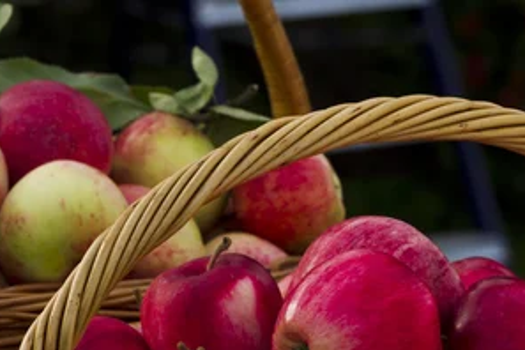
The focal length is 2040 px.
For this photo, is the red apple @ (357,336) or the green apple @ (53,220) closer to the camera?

red apple

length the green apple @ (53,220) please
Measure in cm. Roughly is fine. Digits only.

7

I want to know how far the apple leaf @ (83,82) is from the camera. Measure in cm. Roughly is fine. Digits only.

117

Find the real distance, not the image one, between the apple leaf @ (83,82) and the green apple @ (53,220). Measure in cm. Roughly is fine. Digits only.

19

